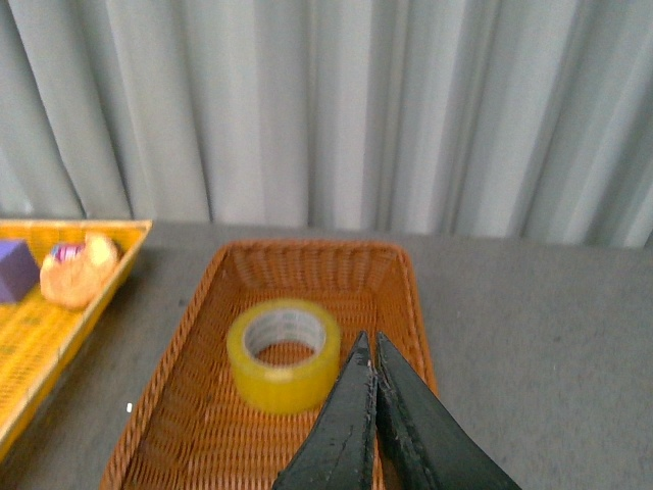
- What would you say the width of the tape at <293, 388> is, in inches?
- 4.0 inches
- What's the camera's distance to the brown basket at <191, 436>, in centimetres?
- 36.0 centimetres
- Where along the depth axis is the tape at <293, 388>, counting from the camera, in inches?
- 14.2 inches
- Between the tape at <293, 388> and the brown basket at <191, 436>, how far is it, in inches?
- 4.0 inches
